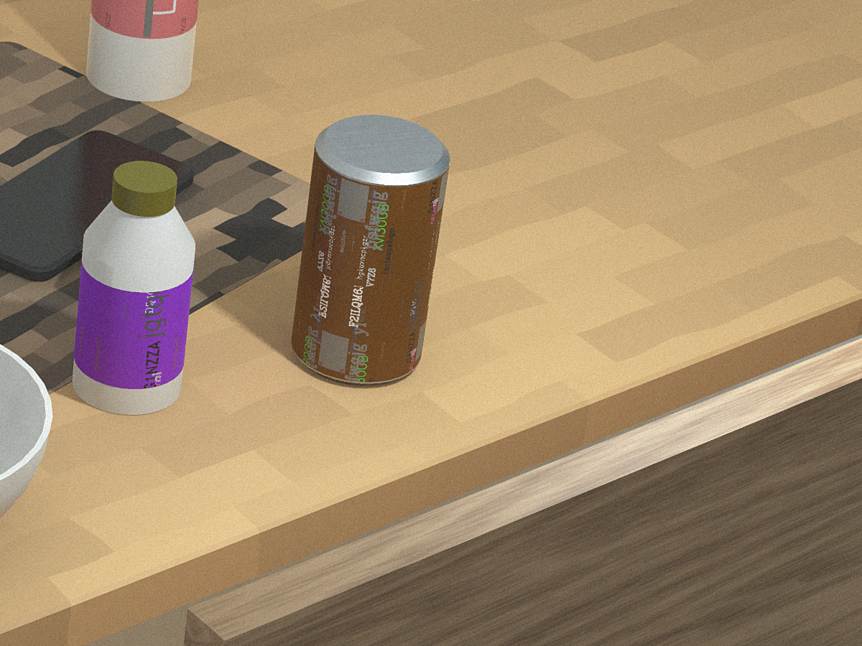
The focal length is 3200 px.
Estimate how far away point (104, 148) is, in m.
1.744
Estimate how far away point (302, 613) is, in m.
1.057
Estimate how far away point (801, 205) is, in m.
1.806
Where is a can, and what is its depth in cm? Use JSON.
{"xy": [369, 249], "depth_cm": 154.5}
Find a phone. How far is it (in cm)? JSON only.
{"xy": [65, 202], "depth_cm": 169.0}
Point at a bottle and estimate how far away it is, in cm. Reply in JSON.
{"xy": [134, 296], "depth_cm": 150.8}
